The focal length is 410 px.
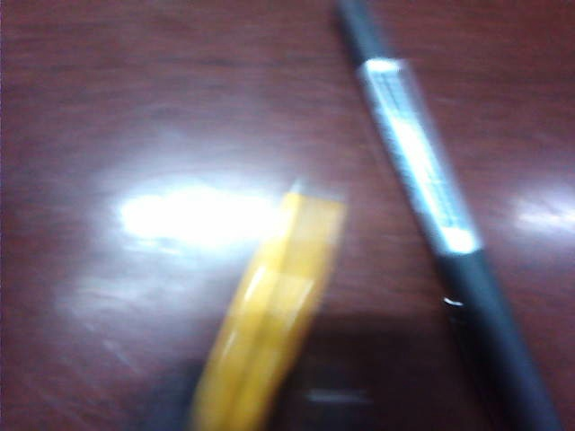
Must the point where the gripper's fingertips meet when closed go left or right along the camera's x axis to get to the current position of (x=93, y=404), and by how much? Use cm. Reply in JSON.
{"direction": "left", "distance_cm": 3.9}

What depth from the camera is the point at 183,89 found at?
11.4cm

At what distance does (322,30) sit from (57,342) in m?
0.11

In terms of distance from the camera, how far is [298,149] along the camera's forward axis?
0.11 m

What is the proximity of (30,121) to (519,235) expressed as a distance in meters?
0.14

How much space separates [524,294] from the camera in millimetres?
106

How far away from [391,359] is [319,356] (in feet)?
0.06

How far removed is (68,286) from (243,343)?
0.156 ft

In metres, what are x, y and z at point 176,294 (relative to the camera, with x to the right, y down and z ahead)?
(-0.029, 0.020, 0.103)

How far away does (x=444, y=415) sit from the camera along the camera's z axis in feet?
0.33

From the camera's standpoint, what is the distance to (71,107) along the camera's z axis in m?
0.11

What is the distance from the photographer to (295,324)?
0.10 meters

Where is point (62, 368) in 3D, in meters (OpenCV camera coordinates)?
(-0.056, 0.038, 0.101)

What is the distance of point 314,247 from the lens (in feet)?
0.34

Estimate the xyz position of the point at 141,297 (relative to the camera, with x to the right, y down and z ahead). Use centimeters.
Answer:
(-3.8, 2.1, 10.3)

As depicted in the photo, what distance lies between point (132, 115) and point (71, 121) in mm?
17

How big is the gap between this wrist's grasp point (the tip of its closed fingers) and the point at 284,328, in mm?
12

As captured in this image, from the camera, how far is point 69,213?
0.11 meters

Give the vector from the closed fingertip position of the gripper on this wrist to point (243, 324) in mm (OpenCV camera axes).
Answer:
(-3, -11, 1)

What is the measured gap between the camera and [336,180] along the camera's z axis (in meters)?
0.11
